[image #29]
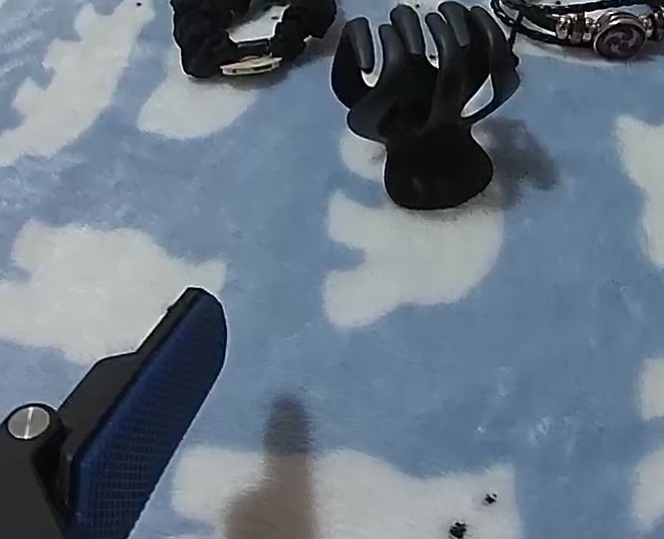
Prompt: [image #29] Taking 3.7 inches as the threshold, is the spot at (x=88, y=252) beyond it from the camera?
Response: yes

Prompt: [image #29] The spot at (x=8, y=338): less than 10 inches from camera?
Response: yes

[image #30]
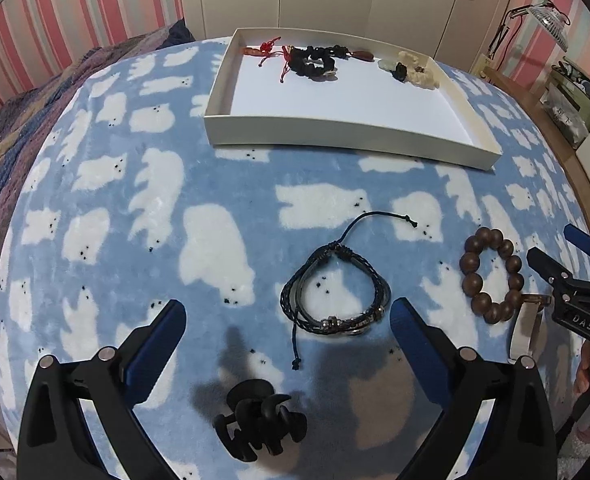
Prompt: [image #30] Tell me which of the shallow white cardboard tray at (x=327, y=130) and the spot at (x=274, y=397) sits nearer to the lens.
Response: spot at (x=274, y=397)

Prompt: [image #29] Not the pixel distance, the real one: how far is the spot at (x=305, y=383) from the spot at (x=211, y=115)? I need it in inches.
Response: 4.0

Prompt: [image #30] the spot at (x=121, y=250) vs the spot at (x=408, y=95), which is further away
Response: spot at (x=408, y=95)

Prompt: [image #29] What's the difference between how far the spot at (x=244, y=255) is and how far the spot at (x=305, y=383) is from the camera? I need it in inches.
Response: 0.9

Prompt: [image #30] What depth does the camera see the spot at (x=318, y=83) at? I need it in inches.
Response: 10.4

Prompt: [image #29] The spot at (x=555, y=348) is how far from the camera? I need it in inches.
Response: 5.4

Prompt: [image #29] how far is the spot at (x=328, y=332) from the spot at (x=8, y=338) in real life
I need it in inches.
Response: 3.7

